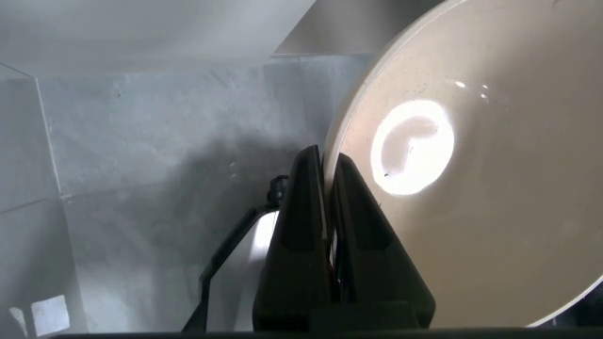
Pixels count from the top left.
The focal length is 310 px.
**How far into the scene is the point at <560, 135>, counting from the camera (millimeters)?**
147 mm

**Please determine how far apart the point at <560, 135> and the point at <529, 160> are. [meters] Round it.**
0.02 m

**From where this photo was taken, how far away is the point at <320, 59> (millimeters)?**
769 mm

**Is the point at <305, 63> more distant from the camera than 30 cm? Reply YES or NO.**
YES

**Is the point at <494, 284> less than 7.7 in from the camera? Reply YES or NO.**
YES

